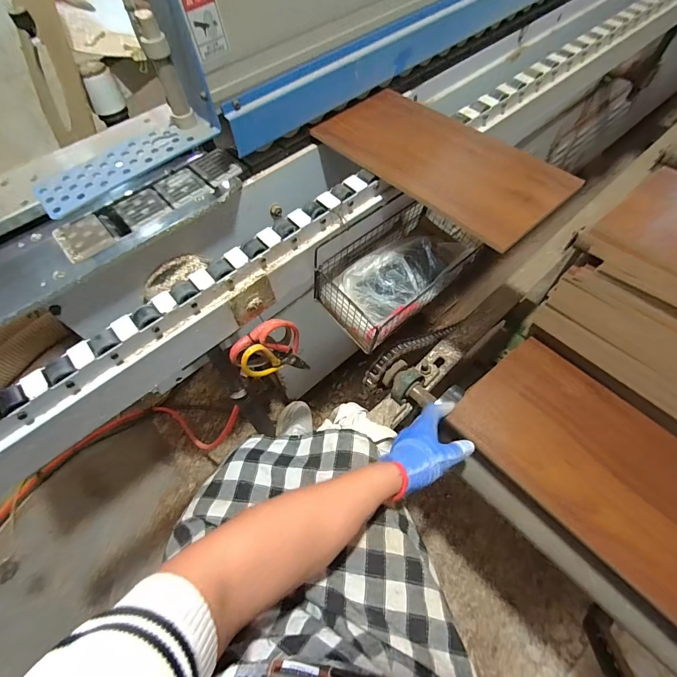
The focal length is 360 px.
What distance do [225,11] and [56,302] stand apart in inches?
15.31

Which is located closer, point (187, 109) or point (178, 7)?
point (178, 7)

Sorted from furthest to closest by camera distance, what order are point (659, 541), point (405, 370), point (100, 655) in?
point (405, 370) > point (659, 541) > point (100, 655)

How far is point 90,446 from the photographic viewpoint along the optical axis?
49.23 inches

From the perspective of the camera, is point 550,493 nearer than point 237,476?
Yes

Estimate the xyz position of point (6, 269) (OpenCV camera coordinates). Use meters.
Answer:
(-0.446, -0.092, 0.487)

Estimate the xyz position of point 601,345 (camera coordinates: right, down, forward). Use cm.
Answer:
(38.2, 1.1, 52.8)

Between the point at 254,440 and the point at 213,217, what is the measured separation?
0.337m

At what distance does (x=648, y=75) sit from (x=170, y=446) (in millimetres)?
1962

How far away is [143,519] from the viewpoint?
1141mm

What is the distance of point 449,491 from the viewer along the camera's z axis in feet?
3.754

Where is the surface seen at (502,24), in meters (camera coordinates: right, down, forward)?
(0.327, -0.625, 0.724)

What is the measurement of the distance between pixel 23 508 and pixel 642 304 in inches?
64.32

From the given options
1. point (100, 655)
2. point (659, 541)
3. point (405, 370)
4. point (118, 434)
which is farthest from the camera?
point (118, 434)

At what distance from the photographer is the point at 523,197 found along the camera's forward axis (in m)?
0.443

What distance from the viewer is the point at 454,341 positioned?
704 millimetres

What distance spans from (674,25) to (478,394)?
4.187 feet

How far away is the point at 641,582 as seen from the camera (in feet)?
1.313

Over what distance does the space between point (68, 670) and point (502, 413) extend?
0.556 metres

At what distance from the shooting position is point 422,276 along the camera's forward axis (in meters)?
0.604

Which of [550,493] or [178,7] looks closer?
[178,7]

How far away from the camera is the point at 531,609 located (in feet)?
3.244

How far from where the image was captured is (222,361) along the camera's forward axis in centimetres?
59.1
